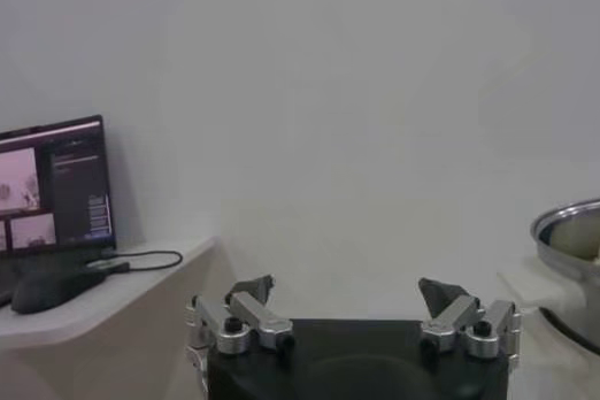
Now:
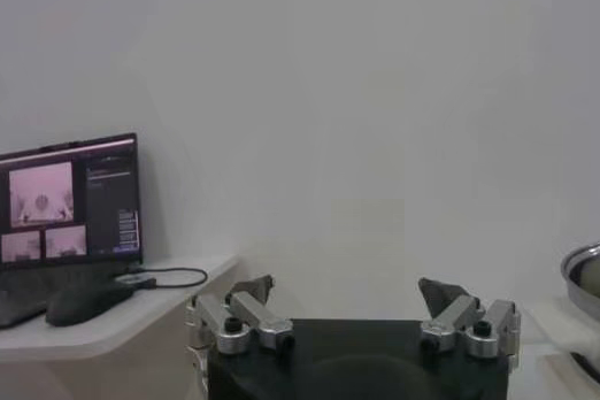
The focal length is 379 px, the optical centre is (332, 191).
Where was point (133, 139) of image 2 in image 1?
[99, 121]
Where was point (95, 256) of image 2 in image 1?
[66, 245]
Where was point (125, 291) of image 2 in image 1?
[97, 276]
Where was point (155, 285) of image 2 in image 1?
[129, 269]
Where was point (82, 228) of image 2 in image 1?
[49, 216]
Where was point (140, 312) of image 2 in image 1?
[112, 295]
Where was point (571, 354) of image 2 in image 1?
[540, 310]
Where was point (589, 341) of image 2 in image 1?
[556, 296]
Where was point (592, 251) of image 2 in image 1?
[561, 213]
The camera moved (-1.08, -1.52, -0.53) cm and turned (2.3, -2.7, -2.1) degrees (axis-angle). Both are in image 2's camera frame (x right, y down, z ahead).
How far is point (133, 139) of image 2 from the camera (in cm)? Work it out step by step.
Match in image 1: (99, 121)
Lens distortion: small
Without the rotation = (99, 121) rotated by (-2.3, 2.7, 2.1) degrees = (127, 130)
Parallax in y = 130 - 139 = -9 px, too small to triangulate
Estimated depth ≈ 71.2 cm
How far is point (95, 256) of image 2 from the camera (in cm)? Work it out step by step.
Match in image 1: (66, 245)
Lens distortion: small
Without the rotation = (66, 245) rotated by (-2.3, 2.7, 2.1) degrees = (88, 249)
Parallax in x = 88 - 95 = -7 px, too small to triangulate
Estimated depth ≈ 71.9 cm
